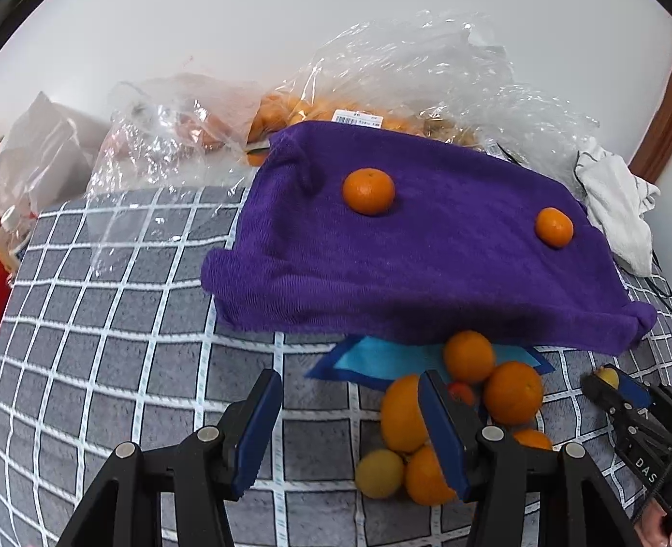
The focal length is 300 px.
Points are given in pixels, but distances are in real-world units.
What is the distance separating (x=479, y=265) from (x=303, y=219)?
142mm

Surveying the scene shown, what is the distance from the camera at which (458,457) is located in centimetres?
6.2

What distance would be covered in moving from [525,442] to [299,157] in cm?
24.9

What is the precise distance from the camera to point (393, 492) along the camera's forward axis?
0.362 ft

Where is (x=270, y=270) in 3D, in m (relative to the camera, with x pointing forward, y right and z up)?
(0.146, -0.032, 0.002)

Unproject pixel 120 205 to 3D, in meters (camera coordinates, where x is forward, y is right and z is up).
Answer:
(0.217, -0.198, 0.067)

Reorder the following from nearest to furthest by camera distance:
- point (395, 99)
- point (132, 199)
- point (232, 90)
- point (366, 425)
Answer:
1. point (366, 425)
2. point (132, 199)
3. point (232, 90)
4. point (395, 99)

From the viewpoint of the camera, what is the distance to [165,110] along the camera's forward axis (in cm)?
23.3

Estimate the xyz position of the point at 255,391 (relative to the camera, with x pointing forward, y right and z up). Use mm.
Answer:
(92, -28, -39)

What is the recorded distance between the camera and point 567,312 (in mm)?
160

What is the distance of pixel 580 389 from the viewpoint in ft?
0.52

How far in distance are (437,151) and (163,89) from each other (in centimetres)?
30.1

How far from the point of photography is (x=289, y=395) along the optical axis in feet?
0.49

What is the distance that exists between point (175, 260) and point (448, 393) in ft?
0.65

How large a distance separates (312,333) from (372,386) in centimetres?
4.7

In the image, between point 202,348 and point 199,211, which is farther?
point 199,211

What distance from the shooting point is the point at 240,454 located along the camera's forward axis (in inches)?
2.54

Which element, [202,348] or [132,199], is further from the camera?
[132,199]

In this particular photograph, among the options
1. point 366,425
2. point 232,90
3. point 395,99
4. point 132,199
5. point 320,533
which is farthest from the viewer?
point 395,99

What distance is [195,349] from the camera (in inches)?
6.08

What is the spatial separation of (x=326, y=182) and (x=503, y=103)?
0.29 m

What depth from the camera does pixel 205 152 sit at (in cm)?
24.3

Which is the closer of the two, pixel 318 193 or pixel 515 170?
pixel 318 193
